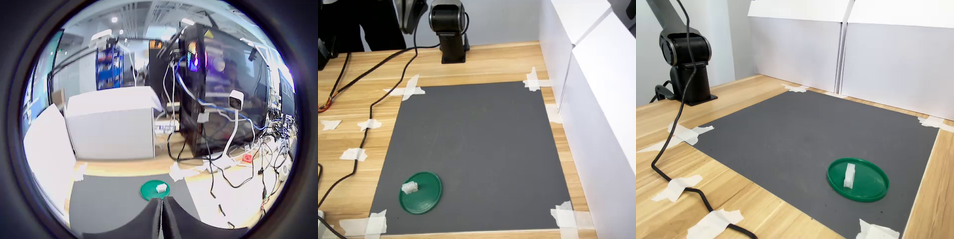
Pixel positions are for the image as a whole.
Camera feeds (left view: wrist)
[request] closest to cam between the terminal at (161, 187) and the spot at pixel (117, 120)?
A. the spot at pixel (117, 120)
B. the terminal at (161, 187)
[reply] B
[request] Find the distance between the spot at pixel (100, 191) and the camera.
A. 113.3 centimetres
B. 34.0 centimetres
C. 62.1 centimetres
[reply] B
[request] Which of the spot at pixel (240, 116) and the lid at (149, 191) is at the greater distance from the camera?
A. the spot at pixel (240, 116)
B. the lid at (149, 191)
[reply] A
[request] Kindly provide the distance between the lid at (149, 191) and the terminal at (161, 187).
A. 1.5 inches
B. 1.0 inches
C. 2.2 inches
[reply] A
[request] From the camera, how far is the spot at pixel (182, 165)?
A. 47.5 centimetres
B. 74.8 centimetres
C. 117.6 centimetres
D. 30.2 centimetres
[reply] A
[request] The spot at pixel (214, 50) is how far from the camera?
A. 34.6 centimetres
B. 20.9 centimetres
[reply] A
